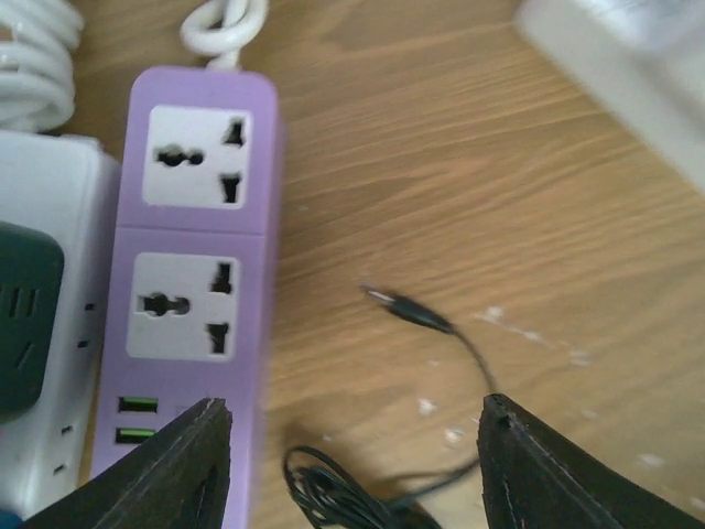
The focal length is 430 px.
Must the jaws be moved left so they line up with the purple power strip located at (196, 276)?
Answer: Yes
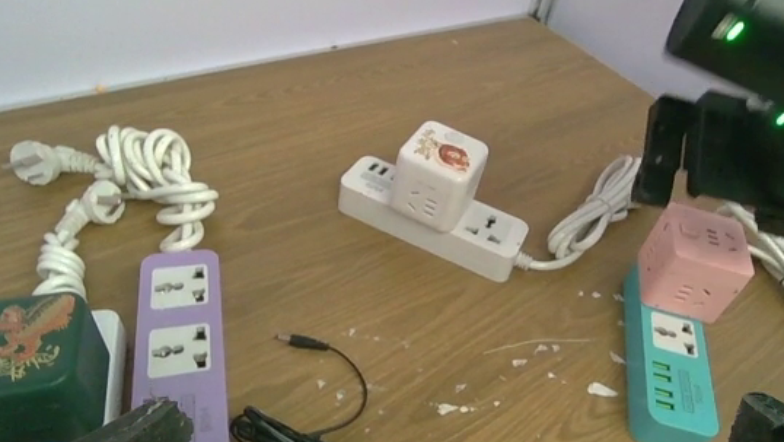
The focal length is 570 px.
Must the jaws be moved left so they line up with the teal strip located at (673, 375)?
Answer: No
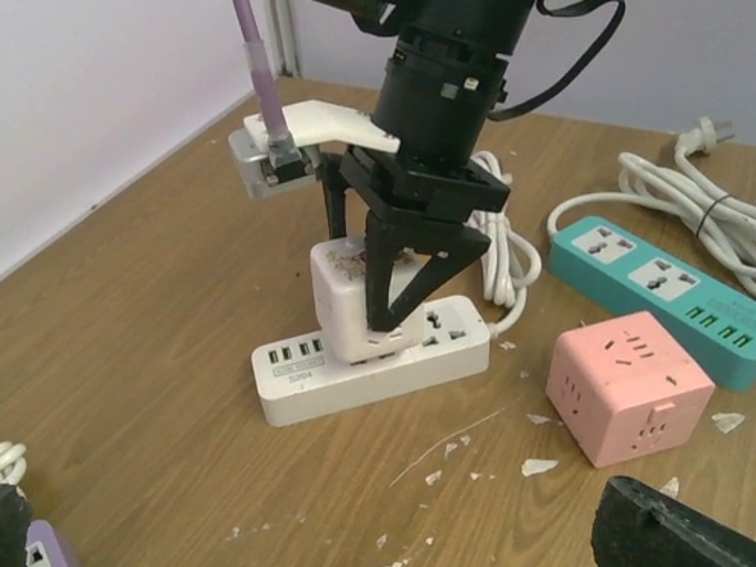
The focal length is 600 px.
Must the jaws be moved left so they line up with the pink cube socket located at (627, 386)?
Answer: No
